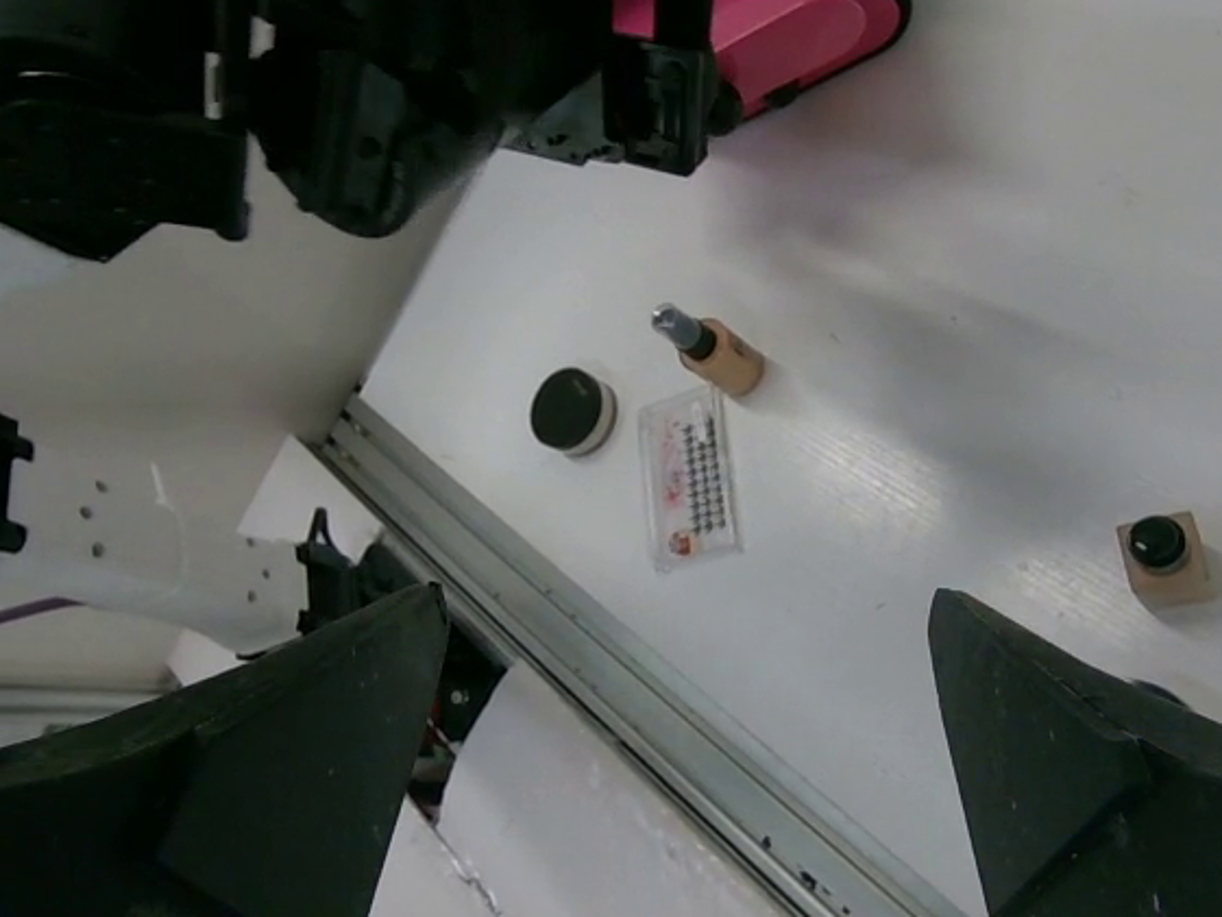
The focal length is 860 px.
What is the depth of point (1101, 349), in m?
0.47
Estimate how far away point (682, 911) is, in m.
0.51
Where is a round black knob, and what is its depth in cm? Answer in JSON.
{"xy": [1159, 536], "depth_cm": 34.6}
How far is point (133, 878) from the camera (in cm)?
7.2
